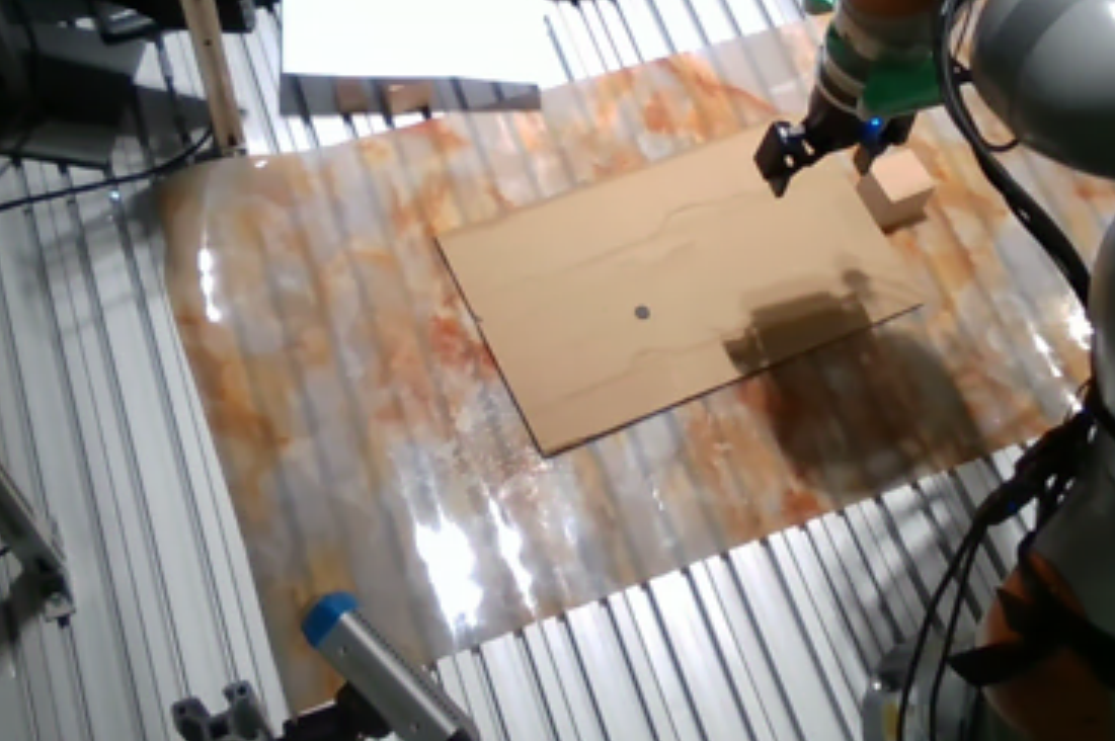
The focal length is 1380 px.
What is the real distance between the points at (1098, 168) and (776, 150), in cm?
41.9
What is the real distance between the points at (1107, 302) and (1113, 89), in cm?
14.8
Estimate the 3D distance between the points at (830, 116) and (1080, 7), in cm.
38.5
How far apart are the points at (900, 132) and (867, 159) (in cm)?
5.2
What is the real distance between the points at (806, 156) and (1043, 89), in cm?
42.8
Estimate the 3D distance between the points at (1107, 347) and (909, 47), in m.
0.393
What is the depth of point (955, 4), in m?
1.039
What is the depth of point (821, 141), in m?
1.259
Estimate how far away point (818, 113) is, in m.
1.227
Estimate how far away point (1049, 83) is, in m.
0.849
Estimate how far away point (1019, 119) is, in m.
0.886
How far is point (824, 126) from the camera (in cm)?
122.9
